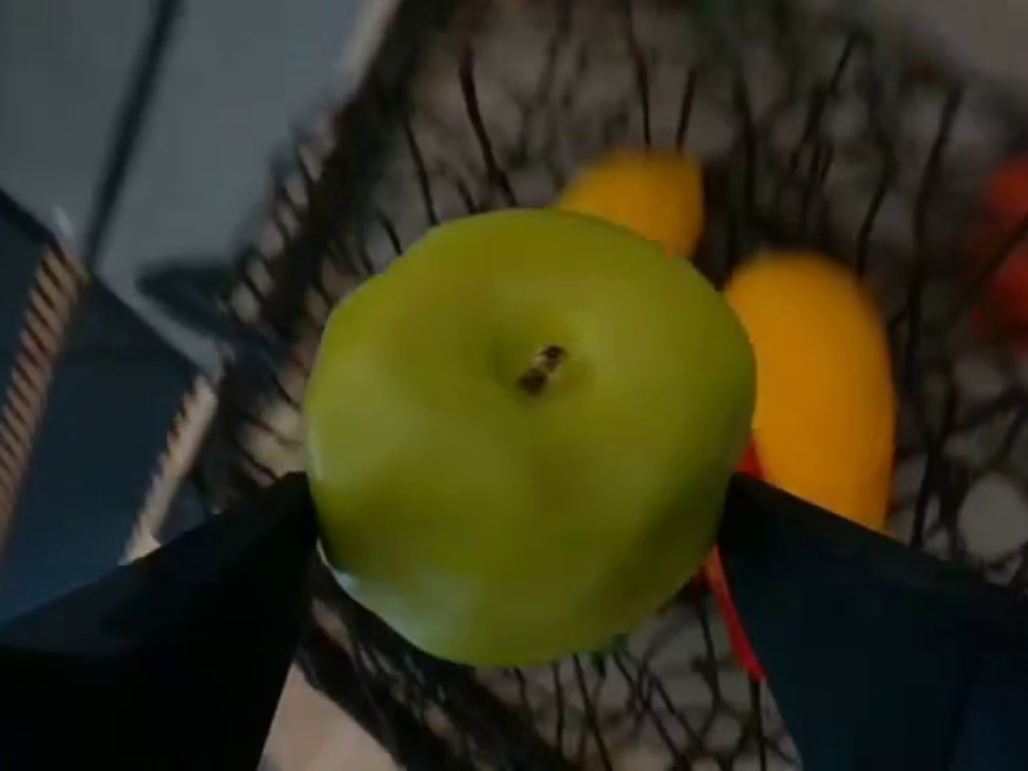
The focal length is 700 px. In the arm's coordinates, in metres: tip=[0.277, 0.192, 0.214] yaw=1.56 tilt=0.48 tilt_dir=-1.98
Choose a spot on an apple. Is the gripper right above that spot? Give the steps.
Apple: at (527, 429)
Spot straight below the gripper: (527, 513)
Error right in the picture ≈ 0.006 m
Error up in the picture ≈ 0.018 m
Picture right, in the arm's axes = (cos(yaw), sin(yaw)) = (cos(1.56), sin(1.56)) = (0.011, 1.000)
Picture up, in the arm's axes = (-sin(yaw), cos(yaw)) = (-1.000, 0.011)
Move = error right × picture right + error up × picture up = 0.006 × (0.011, 1.000) + 0.018 × (-1.000, 0.011) = (-0.018, 0.006) m
New position = tip + move = (0.277, 0.192) + (-0.018, 0.006) = (0.259, 0.198) m
Length of the move = √((-0.018)² + 0.006²) = 0.019 m
Lined up (within 0.02 m)? 0.019 < 0.02, so yes
